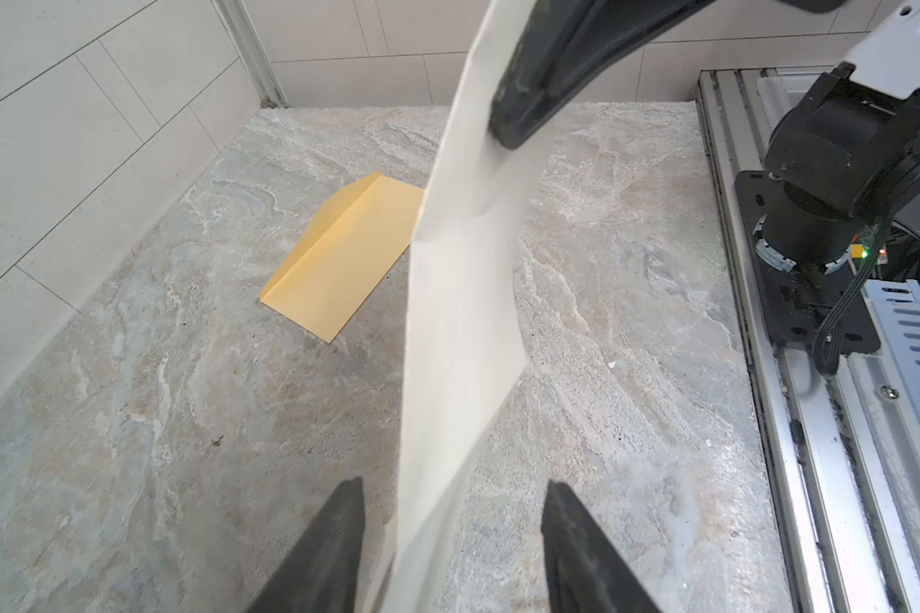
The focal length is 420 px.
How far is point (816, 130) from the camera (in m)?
0.30
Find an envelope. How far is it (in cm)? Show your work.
Pixel: (342, 255)
Edge pixels: (295, 323), (397, 180)
Size in pixels = sqrt((397 - 295)^2 + (323 - 180)^2) = 176 px
Real size: about 21.8 cm
Depth = focal length * real size / size in pixels = 420 * 21.8 / 176 = 52.0 cm
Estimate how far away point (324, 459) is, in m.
0.35
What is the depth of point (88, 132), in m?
0.54
